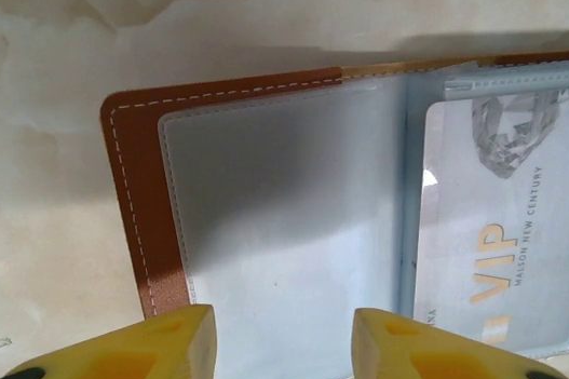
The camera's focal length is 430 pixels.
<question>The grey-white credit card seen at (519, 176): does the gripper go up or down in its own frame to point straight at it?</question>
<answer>up</answer>
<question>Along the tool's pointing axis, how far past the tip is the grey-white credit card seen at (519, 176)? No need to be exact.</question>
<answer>about 3 cm</answer>
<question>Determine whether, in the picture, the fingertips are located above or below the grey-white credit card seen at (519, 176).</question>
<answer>below</answer>
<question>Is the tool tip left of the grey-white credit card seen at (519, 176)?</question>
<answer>yes</answer>
